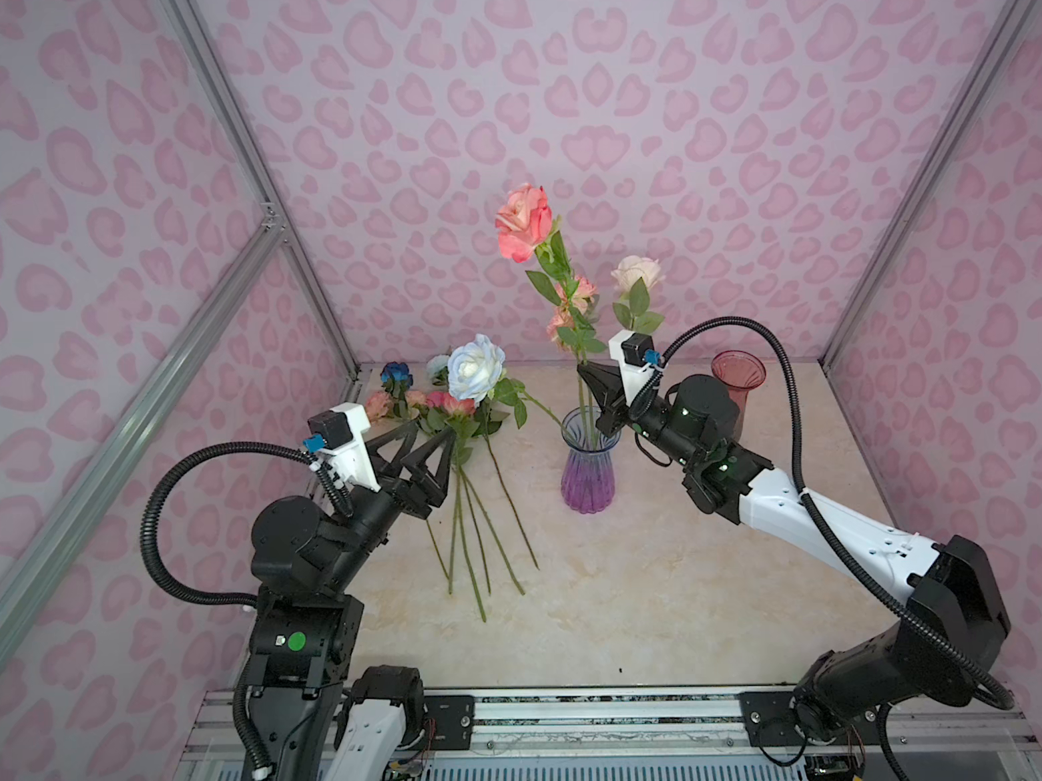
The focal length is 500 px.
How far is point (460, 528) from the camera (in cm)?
95.6
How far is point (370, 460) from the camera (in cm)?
50.9
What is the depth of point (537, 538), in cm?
95.0
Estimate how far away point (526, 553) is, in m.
0.92
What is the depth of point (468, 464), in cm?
105.5
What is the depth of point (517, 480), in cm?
103.1
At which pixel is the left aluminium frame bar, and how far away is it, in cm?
(235, 280), 81.5 cm
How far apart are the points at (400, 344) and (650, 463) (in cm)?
77.1
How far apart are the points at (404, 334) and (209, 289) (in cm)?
44.5
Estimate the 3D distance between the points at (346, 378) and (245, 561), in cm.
51.1
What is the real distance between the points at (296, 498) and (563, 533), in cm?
58.4
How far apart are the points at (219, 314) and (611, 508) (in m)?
0.74
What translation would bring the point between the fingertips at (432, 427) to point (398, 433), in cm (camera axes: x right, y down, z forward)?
-4.2, 0.7, 0.0
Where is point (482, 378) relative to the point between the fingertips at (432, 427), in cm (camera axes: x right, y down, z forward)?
5.8, -5.9, 1.5
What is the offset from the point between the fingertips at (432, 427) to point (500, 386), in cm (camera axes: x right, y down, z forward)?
7.5, -5.1, 4.5
